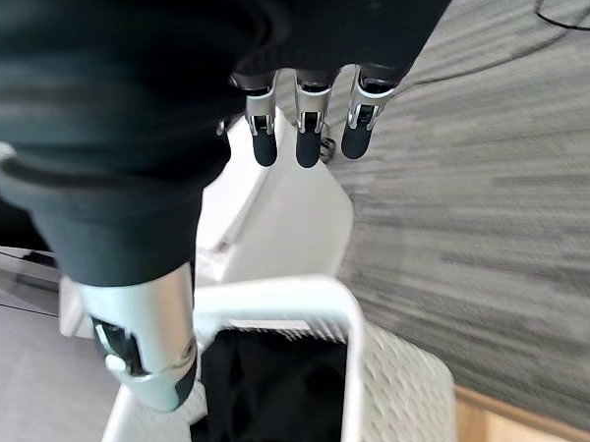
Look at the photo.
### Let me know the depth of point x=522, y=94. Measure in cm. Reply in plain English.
The distance from the camera to point x=522, y=94 is 75.0 centimetres.

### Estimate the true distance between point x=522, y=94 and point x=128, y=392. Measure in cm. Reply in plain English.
The actual distance between point x=522, y=94 and point x=128, y=392 is close to 93.7 centimetres.

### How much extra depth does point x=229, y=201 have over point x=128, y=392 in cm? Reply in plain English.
The extra depth of point x=229, y=201 over point x=128, y=392 is 39.1 centimetres.

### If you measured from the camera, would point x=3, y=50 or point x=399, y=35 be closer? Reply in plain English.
In the comparison between point x=3, y=50 and point x=399, y=35, the closer to the camera is point x=3, y=50.

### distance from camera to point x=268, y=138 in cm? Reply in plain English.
Seen from the camera, point x=268, y=138 lies at a depth of 16.6 centimetres.

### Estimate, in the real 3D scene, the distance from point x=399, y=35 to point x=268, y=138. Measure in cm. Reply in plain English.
The distance of point x=399, y=35 from point x=268, y=138 is about 9.2 centimetres.

